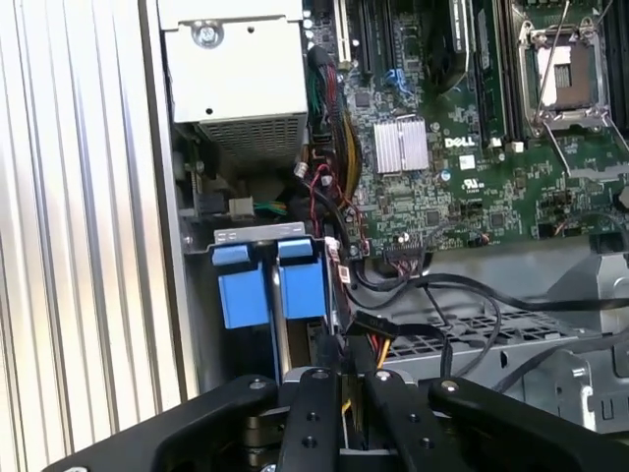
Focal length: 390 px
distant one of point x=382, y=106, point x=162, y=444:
point x=382, y=106
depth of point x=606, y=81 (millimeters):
345
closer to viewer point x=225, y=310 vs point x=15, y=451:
point x=225, y=310
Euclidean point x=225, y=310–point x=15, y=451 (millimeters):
306
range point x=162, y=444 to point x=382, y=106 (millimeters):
309
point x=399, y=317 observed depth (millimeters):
348
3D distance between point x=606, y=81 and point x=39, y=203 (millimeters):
515
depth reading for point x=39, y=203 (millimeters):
336
